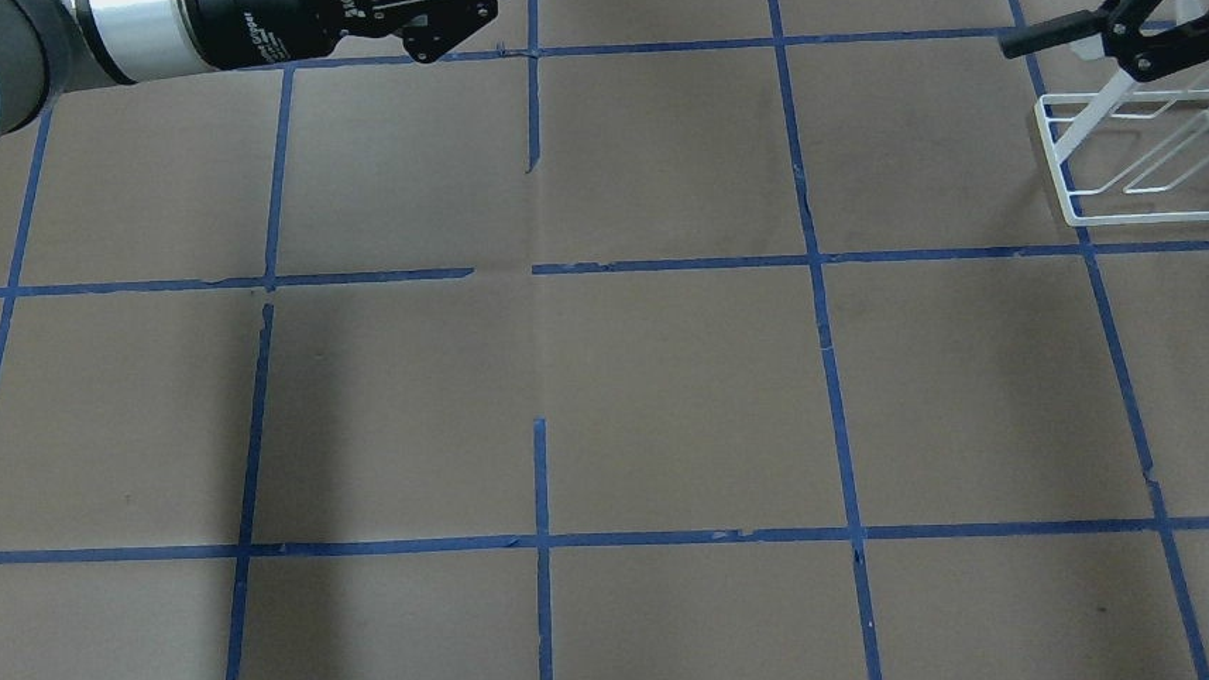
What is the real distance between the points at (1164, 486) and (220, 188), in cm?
84.8
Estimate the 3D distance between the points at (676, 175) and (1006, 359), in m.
0.322
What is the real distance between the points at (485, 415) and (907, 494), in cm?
34.5
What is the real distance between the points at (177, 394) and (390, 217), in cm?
24.4
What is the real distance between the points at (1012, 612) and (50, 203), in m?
0.905
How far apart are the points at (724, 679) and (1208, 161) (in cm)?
63.0
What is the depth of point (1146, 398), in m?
0.805
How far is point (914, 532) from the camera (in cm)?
77.2
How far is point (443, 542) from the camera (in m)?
0.788
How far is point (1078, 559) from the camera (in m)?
0.760
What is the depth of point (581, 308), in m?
0.867
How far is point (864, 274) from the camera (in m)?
0.866
